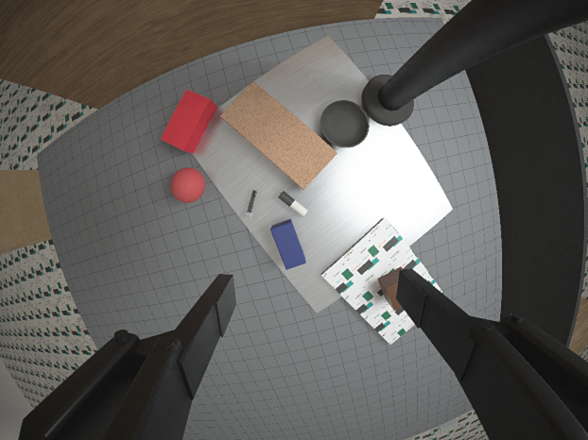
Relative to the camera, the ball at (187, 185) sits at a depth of 36 cm.
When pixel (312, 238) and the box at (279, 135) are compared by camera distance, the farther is pixel (312, 238).
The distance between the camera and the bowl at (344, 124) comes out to 39 cm.
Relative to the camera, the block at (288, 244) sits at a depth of 39 cm.
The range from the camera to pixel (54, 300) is 130 cm.
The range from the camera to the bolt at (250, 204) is 41 cm.
